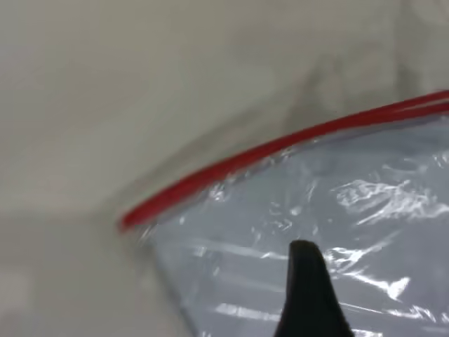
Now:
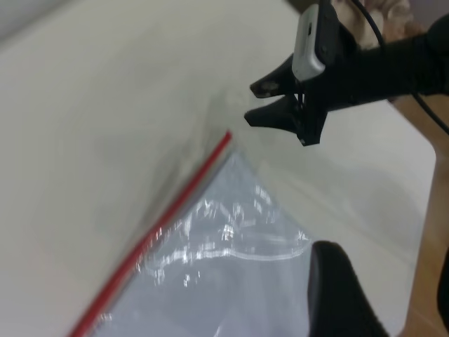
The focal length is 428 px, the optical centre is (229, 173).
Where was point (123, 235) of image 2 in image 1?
[230, 84]
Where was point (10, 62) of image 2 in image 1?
out of view
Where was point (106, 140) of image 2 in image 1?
out of view
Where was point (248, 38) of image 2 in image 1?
out of view
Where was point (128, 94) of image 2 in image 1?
out of view
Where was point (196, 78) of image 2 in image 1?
out of view
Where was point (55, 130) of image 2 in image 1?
out of view
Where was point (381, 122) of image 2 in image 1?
out of view
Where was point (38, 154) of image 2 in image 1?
out of view
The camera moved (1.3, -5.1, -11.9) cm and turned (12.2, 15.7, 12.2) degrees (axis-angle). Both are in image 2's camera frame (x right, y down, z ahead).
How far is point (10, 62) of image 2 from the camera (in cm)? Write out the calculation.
Match in image 1: out of view, so can't triangulate
Estimated depth ~ 45.4 cm
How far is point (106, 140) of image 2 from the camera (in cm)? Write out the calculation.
Match in image 1: out of view, so can't triangulate
Estimated depth ~ 47.5 cm
